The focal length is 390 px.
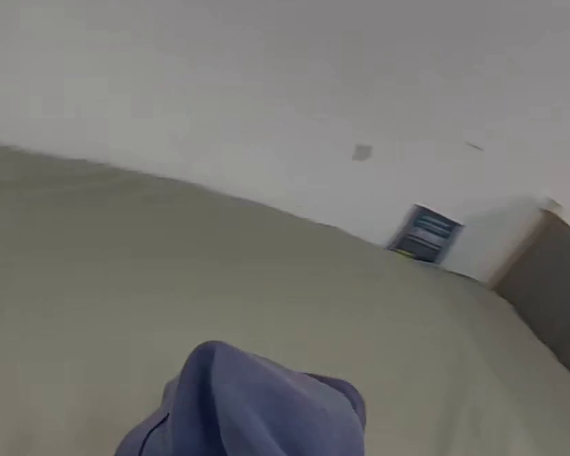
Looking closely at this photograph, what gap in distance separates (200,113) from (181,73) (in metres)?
0.098

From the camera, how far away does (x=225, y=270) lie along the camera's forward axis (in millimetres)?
617

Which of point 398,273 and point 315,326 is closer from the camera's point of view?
point 315,326

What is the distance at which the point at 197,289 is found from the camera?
546 mm

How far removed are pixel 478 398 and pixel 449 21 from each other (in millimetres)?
834

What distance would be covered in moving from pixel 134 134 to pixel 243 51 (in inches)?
11.05

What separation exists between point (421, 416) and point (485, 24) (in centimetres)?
91.3

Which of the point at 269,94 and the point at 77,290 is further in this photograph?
the point at 269,94

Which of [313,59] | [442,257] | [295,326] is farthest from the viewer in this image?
[442,257]

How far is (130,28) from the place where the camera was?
71.1cm

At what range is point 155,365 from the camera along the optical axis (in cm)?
39.2

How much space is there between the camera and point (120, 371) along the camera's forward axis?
36.5 cm

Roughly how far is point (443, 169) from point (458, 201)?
0.112 meters

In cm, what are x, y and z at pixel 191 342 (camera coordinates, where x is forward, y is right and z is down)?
(44.6, -11.3, 13.0)

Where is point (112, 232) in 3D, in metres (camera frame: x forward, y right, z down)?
(0.588, -0.268, -0.004)

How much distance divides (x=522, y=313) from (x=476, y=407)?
465 mm

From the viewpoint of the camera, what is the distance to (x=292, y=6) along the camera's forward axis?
76.0cm

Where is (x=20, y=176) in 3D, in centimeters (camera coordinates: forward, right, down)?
(64.1, -48.6, -12.8)

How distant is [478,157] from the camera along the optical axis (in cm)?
99.8

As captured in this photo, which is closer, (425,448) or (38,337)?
(38,337)

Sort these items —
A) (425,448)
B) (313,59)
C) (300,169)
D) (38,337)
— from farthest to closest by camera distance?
1. (300,169)
2. (313,59)
3. (425,448)
4. (38,337)

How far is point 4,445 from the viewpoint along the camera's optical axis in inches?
9.52

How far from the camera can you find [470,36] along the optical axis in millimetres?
847
